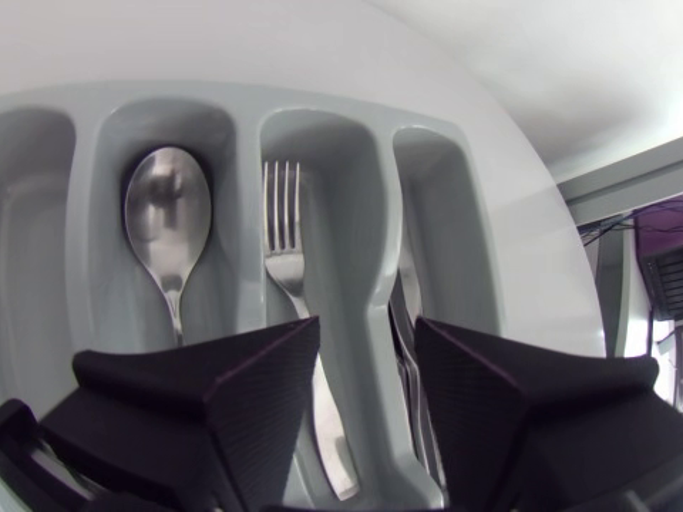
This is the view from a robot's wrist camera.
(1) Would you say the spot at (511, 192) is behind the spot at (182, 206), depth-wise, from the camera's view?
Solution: Yes.
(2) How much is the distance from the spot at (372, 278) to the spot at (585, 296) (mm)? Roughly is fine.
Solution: 383
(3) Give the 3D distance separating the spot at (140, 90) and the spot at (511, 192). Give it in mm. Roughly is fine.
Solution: 325
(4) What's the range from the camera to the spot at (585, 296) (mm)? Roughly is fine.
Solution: 355
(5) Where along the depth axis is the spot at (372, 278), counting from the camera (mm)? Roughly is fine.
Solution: 154
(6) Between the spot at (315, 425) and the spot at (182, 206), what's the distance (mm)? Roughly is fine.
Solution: 124
